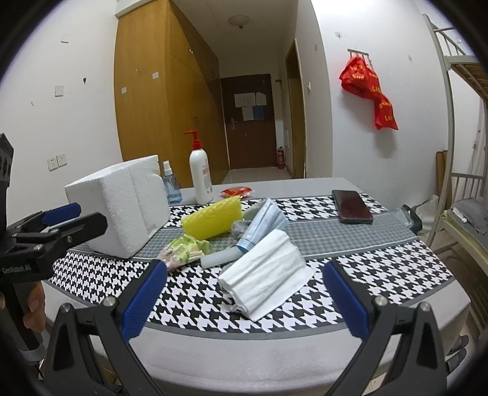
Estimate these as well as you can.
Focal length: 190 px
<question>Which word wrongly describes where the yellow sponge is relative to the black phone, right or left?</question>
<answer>right</answer>
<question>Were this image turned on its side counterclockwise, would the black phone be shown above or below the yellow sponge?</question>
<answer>above</answer>
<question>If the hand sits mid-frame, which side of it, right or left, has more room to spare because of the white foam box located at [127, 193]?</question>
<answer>right</answer>
